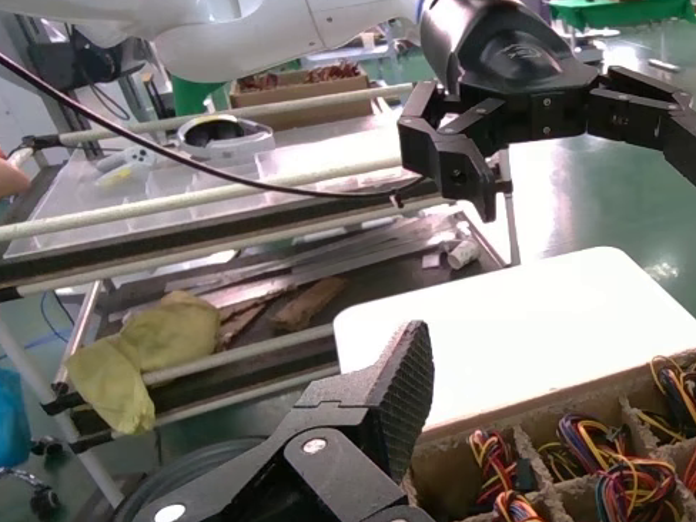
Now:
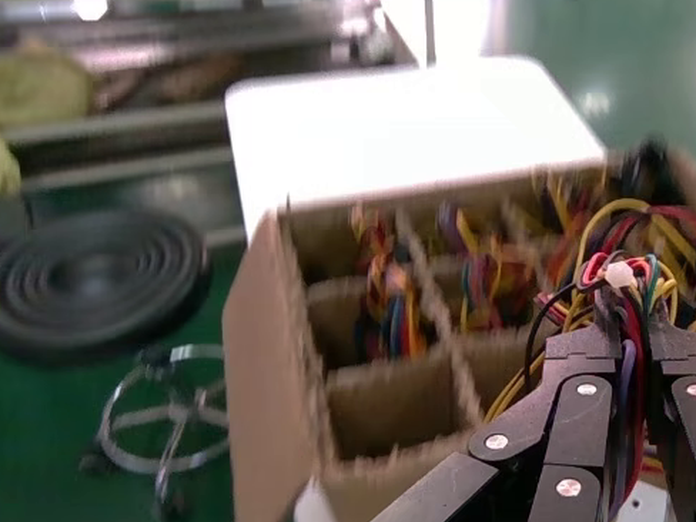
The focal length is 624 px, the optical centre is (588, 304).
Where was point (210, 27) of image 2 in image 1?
[316, 257]
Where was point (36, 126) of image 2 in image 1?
[171, 367]
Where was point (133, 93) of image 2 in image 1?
[253, 323]
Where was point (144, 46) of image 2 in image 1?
[264, 283]
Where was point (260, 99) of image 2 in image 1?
[365, 316]
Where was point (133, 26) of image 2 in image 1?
[255, 268]
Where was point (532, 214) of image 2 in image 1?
[658, 416]
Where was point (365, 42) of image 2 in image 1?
[453, 249]
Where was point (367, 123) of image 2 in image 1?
[464, 328]
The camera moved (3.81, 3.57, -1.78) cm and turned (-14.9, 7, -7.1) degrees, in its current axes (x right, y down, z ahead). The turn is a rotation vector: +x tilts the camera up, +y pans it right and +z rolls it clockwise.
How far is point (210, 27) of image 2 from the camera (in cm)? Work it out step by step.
Match in image 1: (316, 257)
Lens distortion: small
Without the rotation = (316, 257) rotated by (14.9, -7, 7.1) degrees = (217, 34)
Disparity in x = 217 - 210 = 7 px, too small to triangulate
Estimated depth ≈ 176.5 cm
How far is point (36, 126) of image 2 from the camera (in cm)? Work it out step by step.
Match in image 1: (171, 367)
Lens distortion: too large to triangulate
Estimated depth ≈ 130.1 cm
